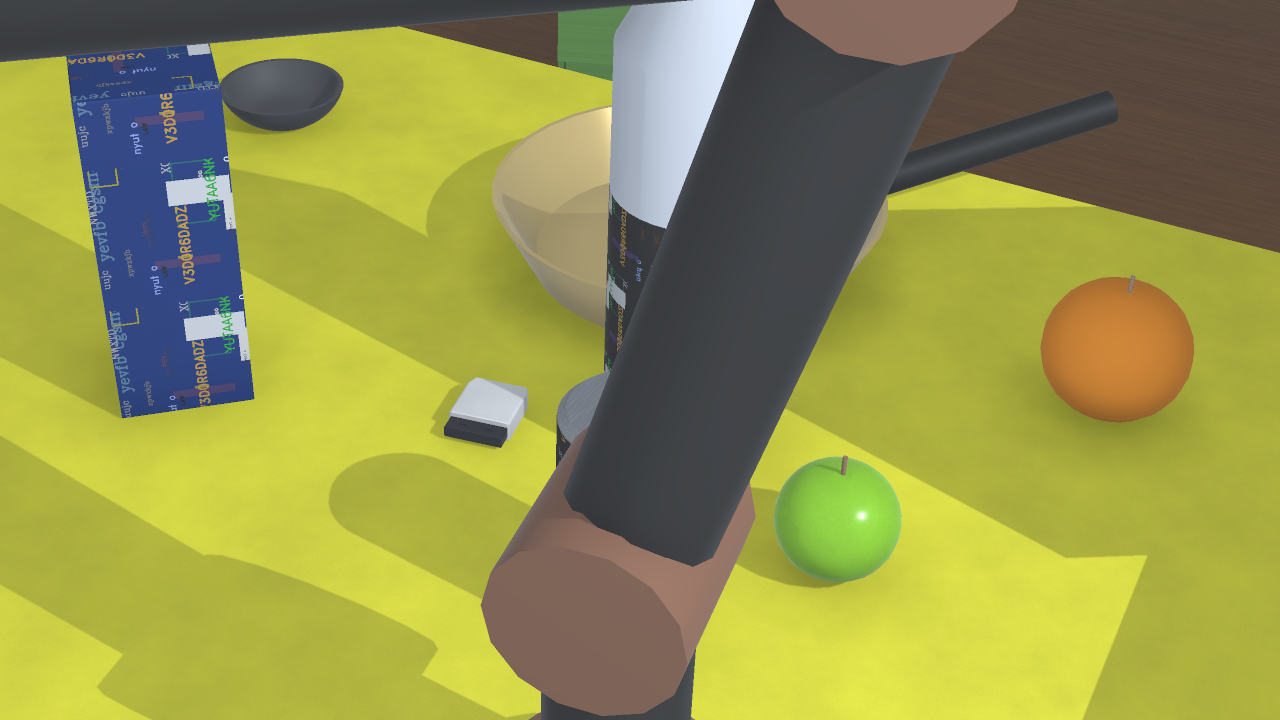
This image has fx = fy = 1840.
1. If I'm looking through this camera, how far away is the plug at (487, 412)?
0.986 metres
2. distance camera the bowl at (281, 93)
1.285 metres
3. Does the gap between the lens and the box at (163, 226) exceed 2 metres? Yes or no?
no
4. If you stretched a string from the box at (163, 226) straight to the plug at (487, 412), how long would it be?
0.193 metres
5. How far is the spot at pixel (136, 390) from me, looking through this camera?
0.982 metres
